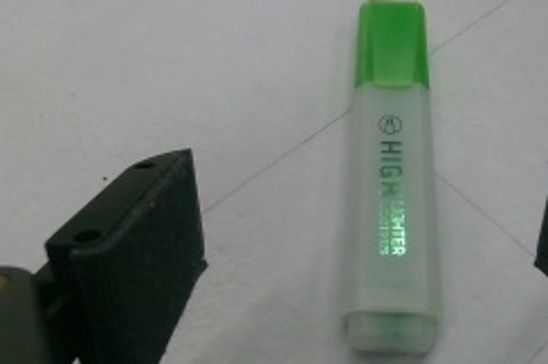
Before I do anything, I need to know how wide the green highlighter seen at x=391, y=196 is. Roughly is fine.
24 millimetres
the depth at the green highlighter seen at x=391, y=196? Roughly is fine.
134 millimetres
